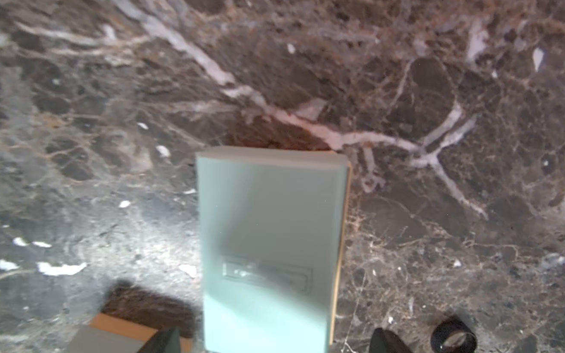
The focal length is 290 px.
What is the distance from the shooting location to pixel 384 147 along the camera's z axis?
135 millimetres

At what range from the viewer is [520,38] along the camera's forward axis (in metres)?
0.130

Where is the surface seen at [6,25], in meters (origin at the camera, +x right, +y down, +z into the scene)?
(-0.103, -0.053, 0.105)

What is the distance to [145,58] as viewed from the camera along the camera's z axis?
0.372 feet

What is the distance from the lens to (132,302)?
0.139 metres

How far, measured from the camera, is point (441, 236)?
0.151m

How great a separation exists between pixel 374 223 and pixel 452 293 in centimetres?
6.3

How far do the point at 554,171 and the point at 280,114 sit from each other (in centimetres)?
14.0

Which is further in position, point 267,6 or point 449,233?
point 449,233

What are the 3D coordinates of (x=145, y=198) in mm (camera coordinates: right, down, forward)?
(-62, 9, 127)

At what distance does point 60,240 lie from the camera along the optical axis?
127mm

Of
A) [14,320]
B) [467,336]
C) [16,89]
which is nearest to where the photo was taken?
[16,89]

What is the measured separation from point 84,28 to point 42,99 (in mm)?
31

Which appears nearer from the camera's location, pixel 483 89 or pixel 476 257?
pixel 483 89

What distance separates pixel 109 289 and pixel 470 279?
0.187 meters

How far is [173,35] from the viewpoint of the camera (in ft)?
0.370

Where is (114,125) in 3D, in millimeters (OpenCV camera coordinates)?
(-70, -20, 118)

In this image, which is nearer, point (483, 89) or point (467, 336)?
point (483, 89)

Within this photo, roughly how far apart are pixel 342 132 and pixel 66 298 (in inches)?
5.90

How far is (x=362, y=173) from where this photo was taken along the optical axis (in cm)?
13.7

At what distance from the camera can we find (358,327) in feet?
0.522

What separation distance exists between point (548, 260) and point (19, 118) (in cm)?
26.5

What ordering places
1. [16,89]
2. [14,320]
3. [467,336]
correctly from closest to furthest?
[16,89] → [14,320] → [467,336]
